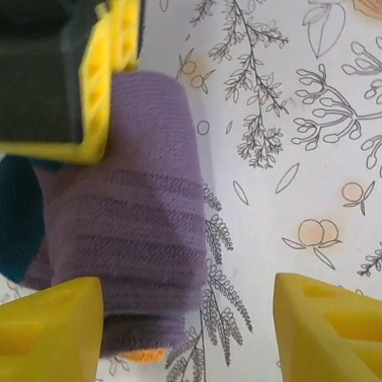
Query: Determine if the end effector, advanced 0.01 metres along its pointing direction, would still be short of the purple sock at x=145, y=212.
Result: Yes
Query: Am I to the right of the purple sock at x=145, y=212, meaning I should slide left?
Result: Yes
